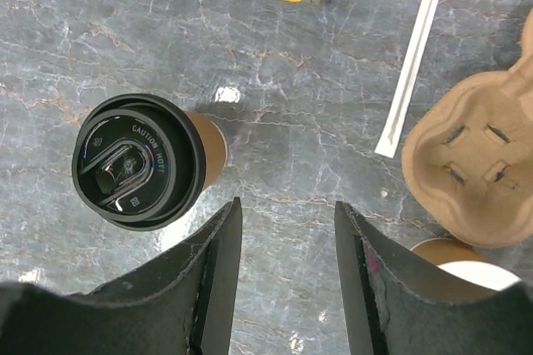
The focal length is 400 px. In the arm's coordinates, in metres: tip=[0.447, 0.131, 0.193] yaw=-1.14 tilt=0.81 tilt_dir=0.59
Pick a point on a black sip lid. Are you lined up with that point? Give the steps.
Black sip lid: at (138, 155)
Going straight down, the gripper lands at: (324, 166)
Error right in the picture ~ -0.105 m
Error up in the picture ~ 0.015 m
Picture right, in the arm's axes = (cos(yaw), sin(yaw)) = (cos(-1.14), sin(-1.14)) = (0.418, -0.909)
Picture up, in the arm's axes = (-sin(yaw), cos(yaw)) = (0.909, 0.418)
Move = error right * picture right + error up * picture up = -0.105 * (0.418, -0.909) + 0.015 * (0.909, 0.418) = (-0.030, 0.102) m
New position = tip + move = (0.447, 0.131) + (-0.030, 0.102) = (0.417, 0.233) m
Length of the move = sqrt((-0.030)**2 + 0.102**2) = 0.106 m
Lined up (within 0.02 m)? 0.106 >= 0.02, so no
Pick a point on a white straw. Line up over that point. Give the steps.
White straw: at (390, 137)
Going straight down, the gripper lands at: (324, 166)
Error right in the picture ~ 0.052 m
Error up in the picture ~ 0.024 m
Picture right, in the arm's axes = (cos(yaw), sin(yaw)) = (cos(-1.14), sin(-1.14)) = (0.418, -0.909)
Picture up, in the arm's axes = (-sin(yaw), cos(yaw)) = (0.909, 0.418)
Move = error right * picture right + error up * picture up = 0.052 * (0.418, -0.909) + 0.024 * (0.909, 0.418) = (0.044, -0.037) m
New position = tip + move = (0.447, 0.131) + (0.044, -0.037) = (0.491, 0.094) m
Length of the move = sqrt(0.044**2 + (-0.037)**2) = 0.057 m
Lined up already (within 0.02 m)? 0.057 >= 0.02, so no
